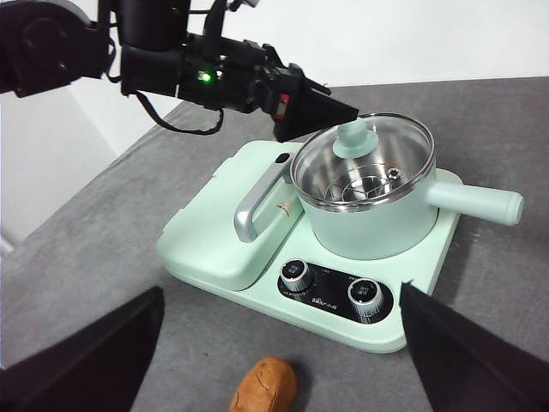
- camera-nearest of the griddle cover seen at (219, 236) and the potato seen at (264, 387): The potato.
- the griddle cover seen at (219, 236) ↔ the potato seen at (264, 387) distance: 19.4 centimeters.
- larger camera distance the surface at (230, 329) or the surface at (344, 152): The surface at (230, 329).
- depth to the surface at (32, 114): 133.7 centimeters.
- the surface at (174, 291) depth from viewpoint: 57.9 centimeters.
